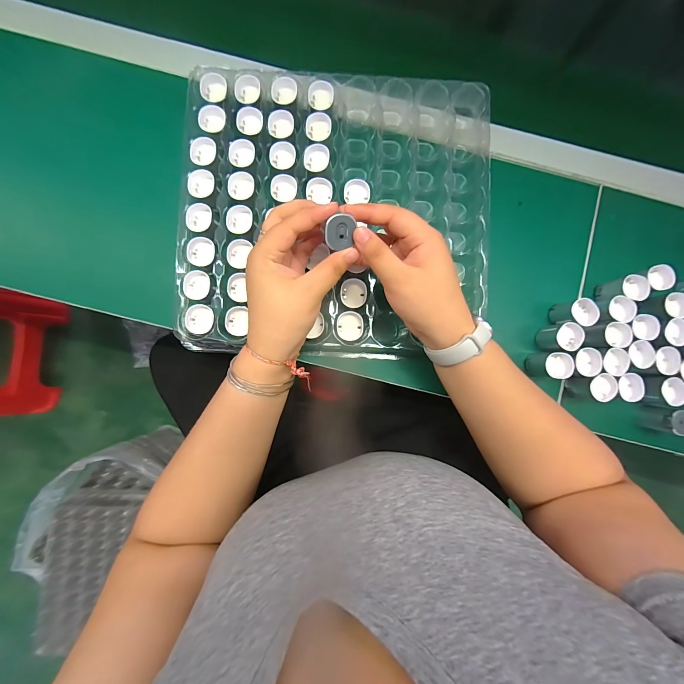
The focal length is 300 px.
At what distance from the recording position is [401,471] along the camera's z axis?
241 mm

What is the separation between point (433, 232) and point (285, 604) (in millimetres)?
275

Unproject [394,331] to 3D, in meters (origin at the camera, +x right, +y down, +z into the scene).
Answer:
(0.062, -0.012, 0.353)

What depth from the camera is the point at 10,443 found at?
127.5cm

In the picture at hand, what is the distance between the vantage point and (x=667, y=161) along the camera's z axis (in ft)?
3.19

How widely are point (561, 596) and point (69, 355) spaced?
1.36m

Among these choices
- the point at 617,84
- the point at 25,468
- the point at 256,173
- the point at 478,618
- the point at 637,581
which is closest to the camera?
the point at 478,618

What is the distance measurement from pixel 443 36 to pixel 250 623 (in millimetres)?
1492

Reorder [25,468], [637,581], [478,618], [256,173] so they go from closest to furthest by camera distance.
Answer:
[478,618] < [637,581] < [256,173] < [25,468]

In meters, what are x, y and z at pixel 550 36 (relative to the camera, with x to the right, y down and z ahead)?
(0.606, -0.885, 0.872)

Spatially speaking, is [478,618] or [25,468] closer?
[478,618]

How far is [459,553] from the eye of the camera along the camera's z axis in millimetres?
183

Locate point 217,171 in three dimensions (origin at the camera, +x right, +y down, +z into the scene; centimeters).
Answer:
(-13.2, -18.0, 31.8)

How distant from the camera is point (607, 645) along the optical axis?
13.4cm

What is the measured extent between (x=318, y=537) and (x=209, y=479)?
11.7 centimetres

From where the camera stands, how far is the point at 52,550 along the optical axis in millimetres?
648

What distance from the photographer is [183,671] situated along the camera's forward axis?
0.17 meters

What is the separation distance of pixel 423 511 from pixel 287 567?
9.8 cm

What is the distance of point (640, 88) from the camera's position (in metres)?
0.93

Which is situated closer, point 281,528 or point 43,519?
point 281,528

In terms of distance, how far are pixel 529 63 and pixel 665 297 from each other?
3.464 feet

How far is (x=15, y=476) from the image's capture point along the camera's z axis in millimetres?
1340

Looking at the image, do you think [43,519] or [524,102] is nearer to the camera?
[43,519]
